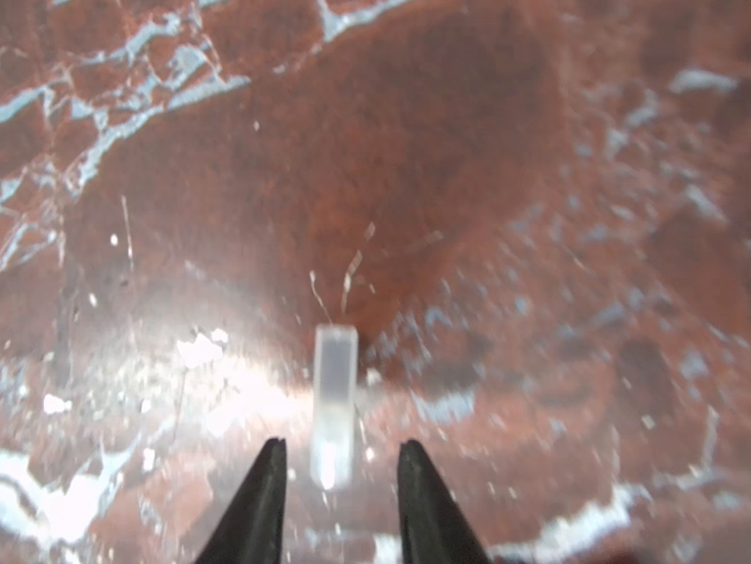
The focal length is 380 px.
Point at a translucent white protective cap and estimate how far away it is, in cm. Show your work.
Position in the image: (335, 339)
Edges: (331, 489), (337, 325)
Size in the image = sqrt((337 - 331)**2 + (489 - 325)**2) = 164 px
Real size ~ 4.5 cm
Distance = focal length * real size / size in the image = 380 * 4.5 / 164 = 10.4 cm
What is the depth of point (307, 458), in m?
0.12
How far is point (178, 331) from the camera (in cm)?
11.1
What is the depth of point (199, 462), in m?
0.12
